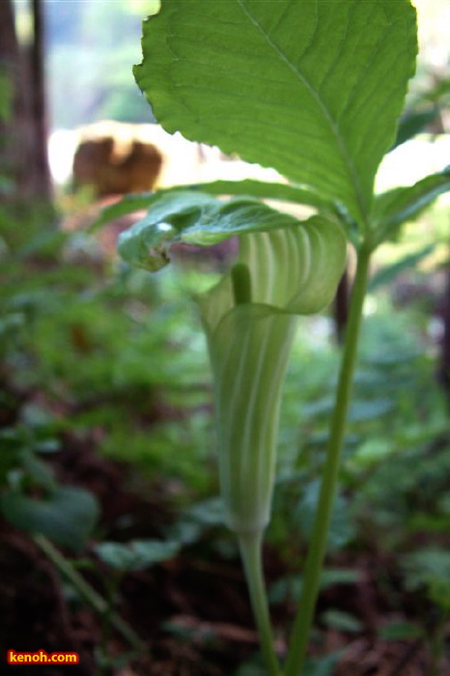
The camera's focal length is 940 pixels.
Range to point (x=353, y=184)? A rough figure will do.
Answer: 33 cm
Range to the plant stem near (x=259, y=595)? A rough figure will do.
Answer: 37 cm
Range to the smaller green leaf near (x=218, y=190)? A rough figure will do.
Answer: 36 cm
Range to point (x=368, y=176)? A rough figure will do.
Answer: 33 cm
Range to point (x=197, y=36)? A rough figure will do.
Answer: 29 cm
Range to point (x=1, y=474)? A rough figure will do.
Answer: 40 cm
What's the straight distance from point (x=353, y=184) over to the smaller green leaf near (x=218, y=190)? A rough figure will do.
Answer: 6 cm
